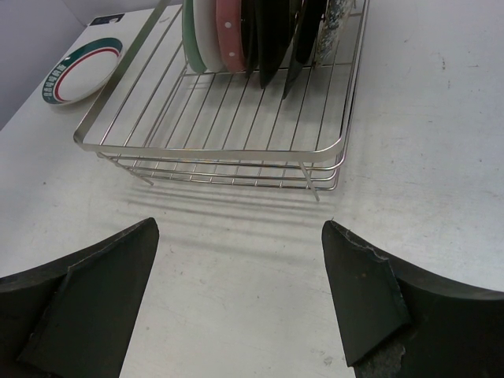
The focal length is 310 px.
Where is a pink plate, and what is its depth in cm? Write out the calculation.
Pixel: (228, 12)
Edge pixels: (218, 37), (240, 35)
Size in pixels = √((240 - 218)² + (37 - 35)²) = 22 px
Actual size ≈ 2.7 cm
Distance from the camera = focal length × actual size / size in pixels = 310 × 2.7 / 22 = 38.0 cm
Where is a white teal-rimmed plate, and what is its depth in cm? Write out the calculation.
Pixel: (84, 71)
Edge pixels: (43, 98), (122, 46)
Size in pixels = √((122 - 43)² + (98 - 46)²) = 95 px
Actual size ≈ 19.7 cm
Distance from the camera = focal length × actual size / size in pixels = 310 × 19.7 / 95 = 64.3 cm
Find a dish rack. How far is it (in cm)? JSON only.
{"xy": [207, 127], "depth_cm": 45.7}
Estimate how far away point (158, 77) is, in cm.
57.2
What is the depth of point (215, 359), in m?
0.292
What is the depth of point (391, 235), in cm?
29.9
